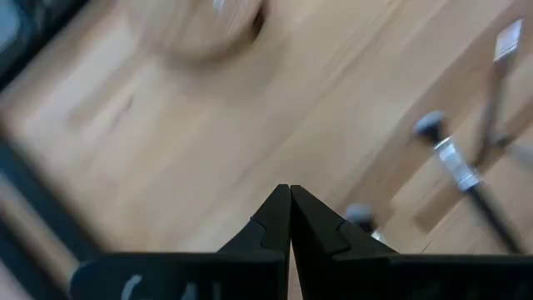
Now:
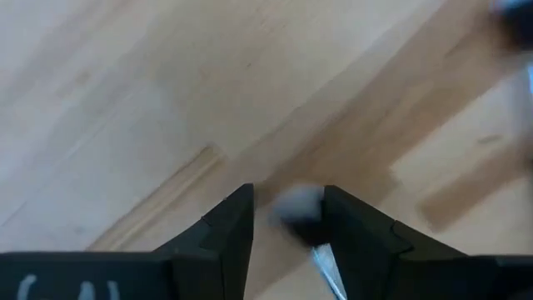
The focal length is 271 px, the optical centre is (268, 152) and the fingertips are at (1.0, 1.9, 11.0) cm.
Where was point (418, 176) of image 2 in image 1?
[407, 203]
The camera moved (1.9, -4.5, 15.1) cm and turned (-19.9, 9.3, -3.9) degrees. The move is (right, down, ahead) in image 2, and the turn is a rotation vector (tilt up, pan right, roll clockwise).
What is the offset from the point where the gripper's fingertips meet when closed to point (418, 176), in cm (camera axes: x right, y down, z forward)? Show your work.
In image 1: (407, 203)
Lens distortion: small
With the camera's turn undone = (407, 203) rotated by (19.9, -9.3, 3.9) degrees = (354, 115)
Parallax in x = 354 − 418 = -64 px
Pixels from centre = 354 − 268 = 86 px
Depth = (focal length × move right − pixels from centre × move ahead) / parallax = (271 × 1.9 − 86 × 15.1) / (-64) = (514.9 − 1298.6) / (-64) = -783.7 / (-64) = 12.2 cm
Right of the camera = (x − centre x) × depth / focal length = (418 − 268) × 12.2 / 271 = 6.8 cm
Down from the camera = (y − centre y) × depth / focal length = (176 − 152) × 12.2 / 271 = 1.1 cm
From the fingertips = (right, down, depth) − fingertips = (6.8, 1.1, 12.2) − (1.0, 1.9, 11.0) = (5.8, -0.8, 1.2) cm
Between the fingers? no
